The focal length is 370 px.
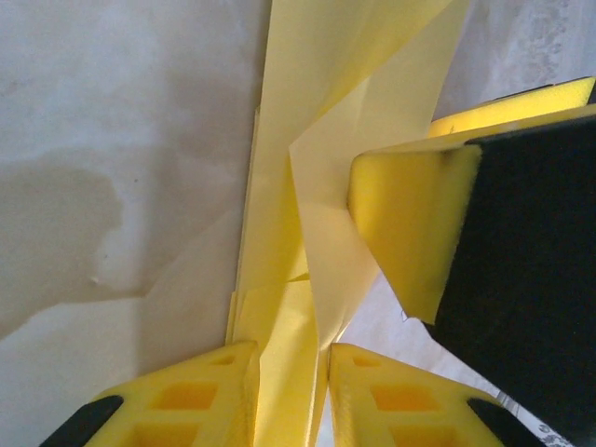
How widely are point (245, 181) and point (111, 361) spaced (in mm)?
47

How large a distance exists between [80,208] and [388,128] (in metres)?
0.094

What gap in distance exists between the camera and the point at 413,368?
2.98 inches

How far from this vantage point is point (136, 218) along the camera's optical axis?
0.069 meters

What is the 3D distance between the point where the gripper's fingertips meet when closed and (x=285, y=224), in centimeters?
3.5

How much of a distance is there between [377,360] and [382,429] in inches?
0.96

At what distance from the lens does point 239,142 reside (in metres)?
0.083

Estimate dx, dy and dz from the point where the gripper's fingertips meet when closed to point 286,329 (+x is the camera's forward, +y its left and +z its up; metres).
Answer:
(0.010, 0.002, 0.005)

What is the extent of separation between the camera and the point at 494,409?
0.061 m

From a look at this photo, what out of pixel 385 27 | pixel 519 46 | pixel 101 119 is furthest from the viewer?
pixel 519 46

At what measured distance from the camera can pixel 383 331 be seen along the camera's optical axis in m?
0.161

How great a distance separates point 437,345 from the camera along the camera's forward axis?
0.222 m

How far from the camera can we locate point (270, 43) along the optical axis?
0.084 metres

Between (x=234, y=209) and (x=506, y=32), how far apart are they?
0.217m

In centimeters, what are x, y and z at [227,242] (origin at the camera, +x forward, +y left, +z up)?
(8.6, 1.5, -0.4)

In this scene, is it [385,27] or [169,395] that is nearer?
[169,395]

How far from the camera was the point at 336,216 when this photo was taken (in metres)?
0.104

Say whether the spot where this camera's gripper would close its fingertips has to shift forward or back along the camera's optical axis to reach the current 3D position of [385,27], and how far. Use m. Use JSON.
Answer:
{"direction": "forward", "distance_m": 0.021}

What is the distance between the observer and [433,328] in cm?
6.6

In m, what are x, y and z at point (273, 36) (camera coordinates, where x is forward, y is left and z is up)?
(0.084, 0.004, 0.044)

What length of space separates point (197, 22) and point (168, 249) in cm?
4.5

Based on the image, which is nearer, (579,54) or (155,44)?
(155,44)

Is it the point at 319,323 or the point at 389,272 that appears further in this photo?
the point at 319,323

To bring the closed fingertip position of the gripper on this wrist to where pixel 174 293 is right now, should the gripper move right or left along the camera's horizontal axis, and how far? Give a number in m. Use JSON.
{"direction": "left", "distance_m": 0.026}

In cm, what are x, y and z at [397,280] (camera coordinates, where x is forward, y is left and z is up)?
(7.2, -2.1, -1.1)

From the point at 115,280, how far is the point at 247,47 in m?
0.056

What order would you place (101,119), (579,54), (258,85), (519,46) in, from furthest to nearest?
(579,54) > (519,46) > (258,85) > (101,119)
